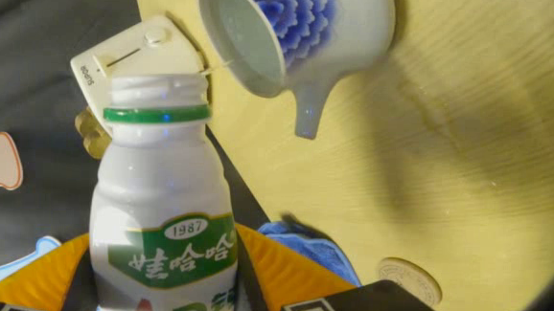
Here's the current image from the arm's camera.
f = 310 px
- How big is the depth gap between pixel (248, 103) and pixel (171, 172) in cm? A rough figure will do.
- Depth difference is 29 cm.
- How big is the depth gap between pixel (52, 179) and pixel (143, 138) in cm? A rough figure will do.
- Depth difference is 37 cm.
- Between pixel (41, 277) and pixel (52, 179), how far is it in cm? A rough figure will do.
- roughly 50 cm
